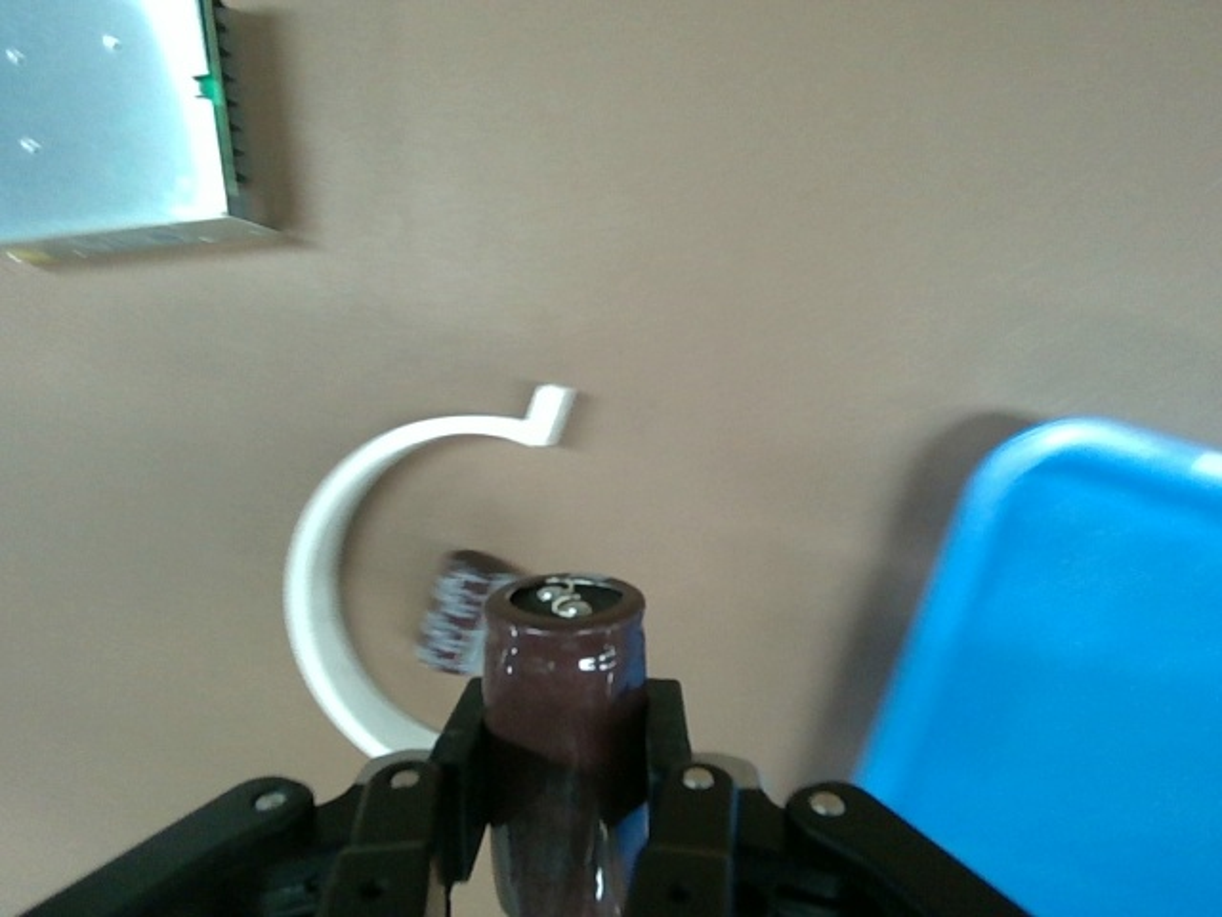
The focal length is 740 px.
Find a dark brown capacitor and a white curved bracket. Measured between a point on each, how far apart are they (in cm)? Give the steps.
Dark brown capacitor: at (566, 639), depth ≈ 12.6 cm
White curved bracket: at (346, 692), depth ≈ 32.8 cm
Offset in the image plane ≈ 13.2 cm
Depth offset = 32.8 - 12.6 = 20.2 cm
Straight-line distance = √(offset in the image plane² + depth offset²) = √(13.2² + 20.2²) = 24.1 cm
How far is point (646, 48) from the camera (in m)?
0.294
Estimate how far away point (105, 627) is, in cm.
36.1
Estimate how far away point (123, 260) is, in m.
0.334
